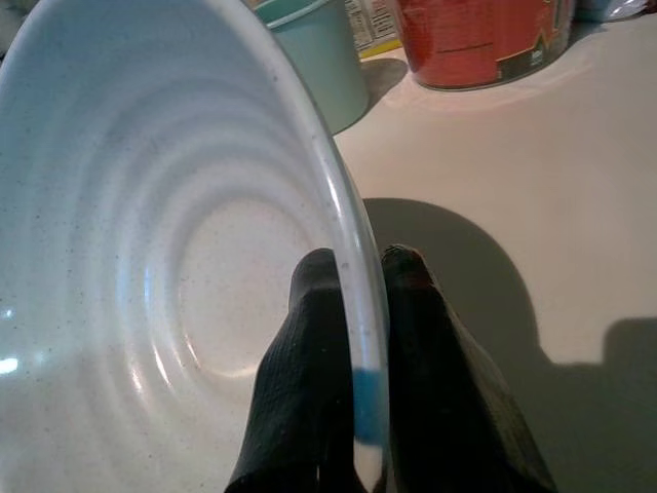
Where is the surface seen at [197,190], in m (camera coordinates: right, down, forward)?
(-0.044, -0.017, 0.141)

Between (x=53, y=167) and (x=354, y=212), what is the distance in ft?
0.42

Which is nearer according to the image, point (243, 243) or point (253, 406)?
point (253, 406)

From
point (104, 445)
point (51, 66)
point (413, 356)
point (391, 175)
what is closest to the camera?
point (413, 356)

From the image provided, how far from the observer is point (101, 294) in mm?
156

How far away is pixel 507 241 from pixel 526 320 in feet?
0.12

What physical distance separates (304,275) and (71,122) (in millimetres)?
102

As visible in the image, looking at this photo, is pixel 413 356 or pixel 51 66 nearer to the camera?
pixel 413 356

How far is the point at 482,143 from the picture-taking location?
220 millimetres

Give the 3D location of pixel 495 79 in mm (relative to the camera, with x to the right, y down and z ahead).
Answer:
(107, -101, 256)

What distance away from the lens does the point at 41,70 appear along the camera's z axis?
4.45 inches

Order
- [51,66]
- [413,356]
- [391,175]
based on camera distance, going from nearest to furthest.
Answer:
1. [413,356]
2. [51,66]
3. [391,175]

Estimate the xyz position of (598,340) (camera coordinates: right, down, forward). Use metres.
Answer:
(0.082, 0.030, 0.122)

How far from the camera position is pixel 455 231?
17.6 centimetres

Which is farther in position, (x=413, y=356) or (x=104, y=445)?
(x=104, y=445)

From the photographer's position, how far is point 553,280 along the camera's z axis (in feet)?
0.46

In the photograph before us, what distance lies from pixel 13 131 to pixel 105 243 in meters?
0.05

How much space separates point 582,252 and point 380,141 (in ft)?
0.48

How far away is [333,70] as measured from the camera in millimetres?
265

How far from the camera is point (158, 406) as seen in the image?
5.78 inches

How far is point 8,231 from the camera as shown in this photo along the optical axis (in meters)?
0.14

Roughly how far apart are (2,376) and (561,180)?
23.2 centimetres

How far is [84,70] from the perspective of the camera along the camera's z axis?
0.12 meters
